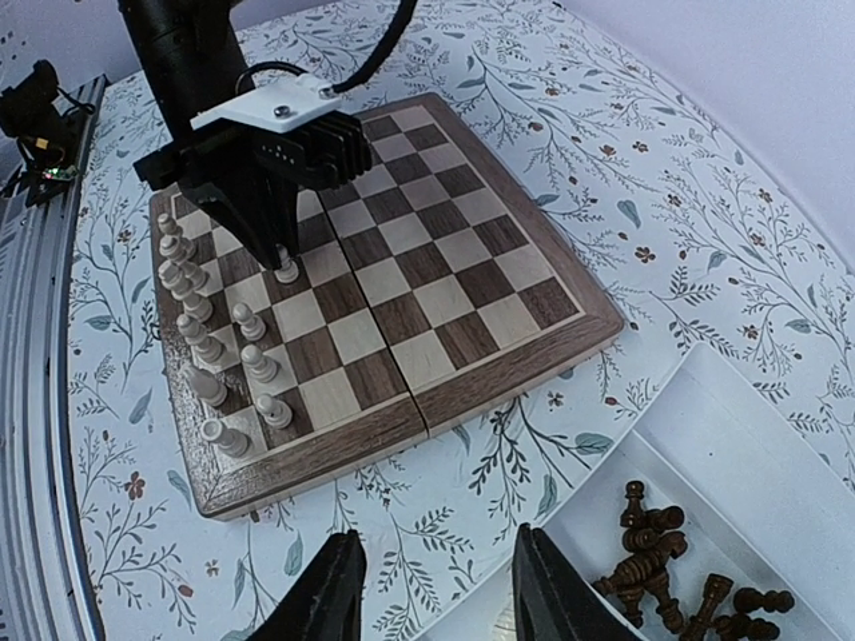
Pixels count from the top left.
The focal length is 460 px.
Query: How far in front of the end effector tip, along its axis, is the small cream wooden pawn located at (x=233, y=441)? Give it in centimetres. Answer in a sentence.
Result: The small cream wooden pawn located at (x=233, y=441) is 11.9 cm ahead.
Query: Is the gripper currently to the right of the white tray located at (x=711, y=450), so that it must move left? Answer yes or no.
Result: No
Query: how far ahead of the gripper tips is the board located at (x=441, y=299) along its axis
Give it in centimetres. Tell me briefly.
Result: Close to 20.1 cm.
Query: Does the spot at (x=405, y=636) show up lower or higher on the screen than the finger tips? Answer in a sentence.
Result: The spot at (x=405, y=636) is lower in the image.
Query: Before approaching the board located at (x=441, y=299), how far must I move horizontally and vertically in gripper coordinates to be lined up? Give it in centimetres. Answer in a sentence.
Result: Aligning the claw with the board located at (x=441, y=299) in the tool frame takes 0.7 cm right and 2.4 cm down.
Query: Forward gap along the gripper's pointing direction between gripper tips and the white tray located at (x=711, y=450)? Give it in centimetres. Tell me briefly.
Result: Around 12.7 cm forward.
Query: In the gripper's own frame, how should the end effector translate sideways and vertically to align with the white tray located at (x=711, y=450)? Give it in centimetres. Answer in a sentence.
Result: The sideways and vertical offset from the gripper's axis to the white tray located at (x=711, y=450) is 18.4 cm right and 9.9 cm down.
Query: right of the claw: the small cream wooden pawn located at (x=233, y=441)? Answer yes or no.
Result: No
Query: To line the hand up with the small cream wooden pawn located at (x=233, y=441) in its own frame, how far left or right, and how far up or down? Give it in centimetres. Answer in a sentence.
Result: Aligning the claw with the small cream wooden pawn located at (x=233, y=441) in the gripper's own frame takes 11.0 cm left and 7.4 cm down.
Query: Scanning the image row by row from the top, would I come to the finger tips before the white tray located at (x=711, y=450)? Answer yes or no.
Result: No.
